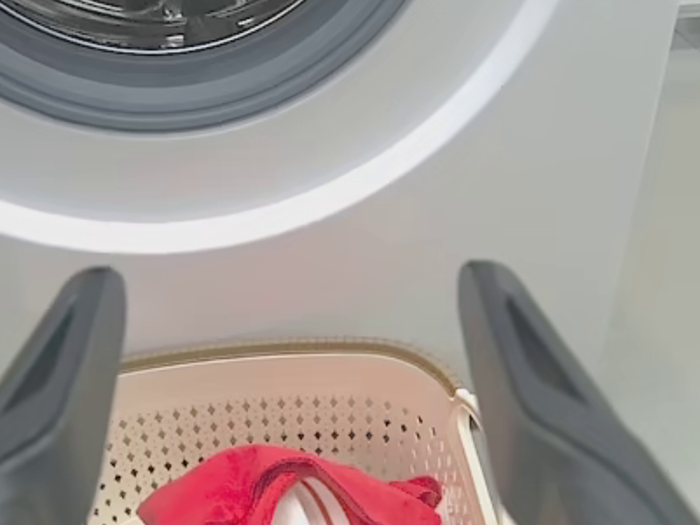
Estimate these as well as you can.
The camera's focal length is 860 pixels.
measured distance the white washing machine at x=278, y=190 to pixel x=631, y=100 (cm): 23
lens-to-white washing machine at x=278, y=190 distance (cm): 54
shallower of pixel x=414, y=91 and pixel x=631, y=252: pixel x=414, y=91
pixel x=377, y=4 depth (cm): 48
